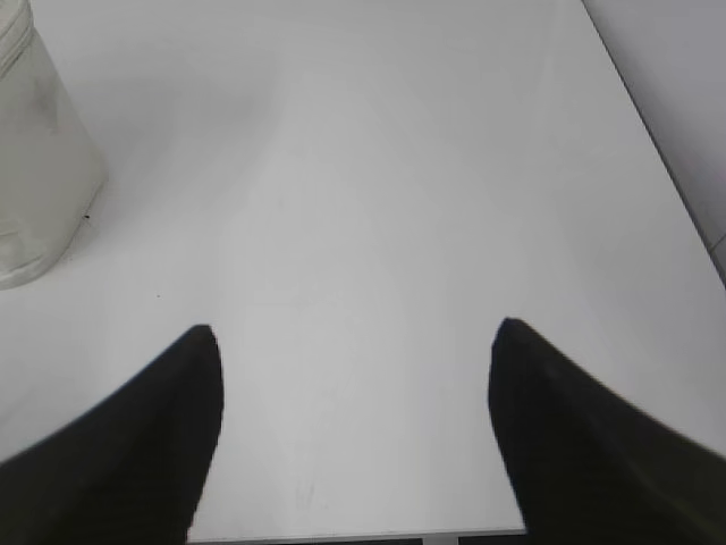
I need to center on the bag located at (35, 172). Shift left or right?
Should be left.
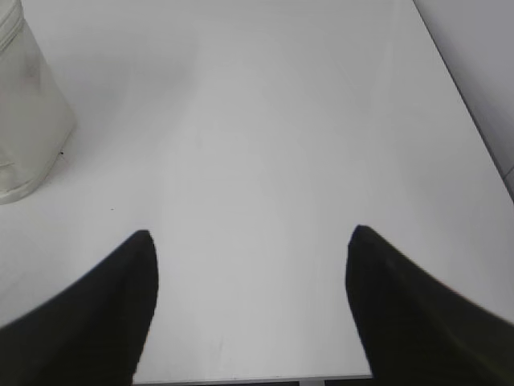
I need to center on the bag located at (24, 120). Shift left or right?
Should be left.
